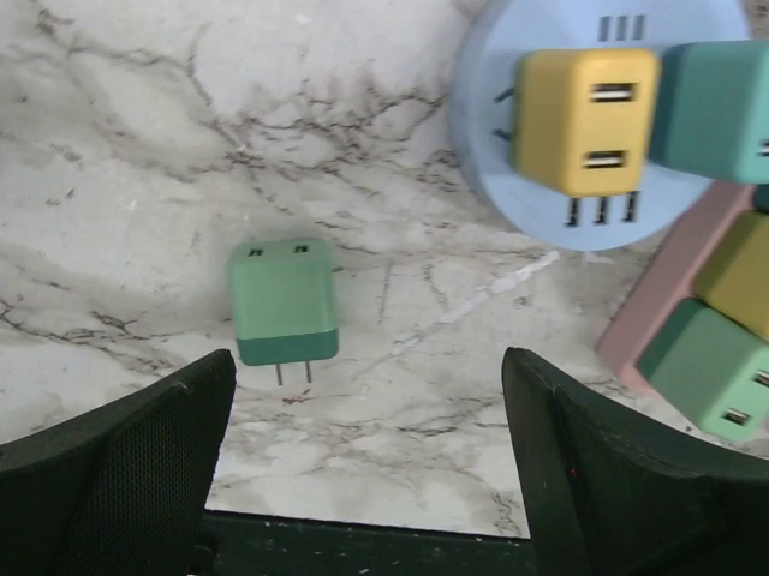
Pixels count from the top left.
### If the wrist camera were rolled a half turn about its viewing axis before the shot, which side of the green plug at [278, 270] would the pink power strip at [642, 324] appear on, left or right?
Left.

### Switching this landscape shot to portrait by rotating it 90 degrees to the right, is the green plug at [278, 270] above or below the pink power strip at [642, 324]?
Above.

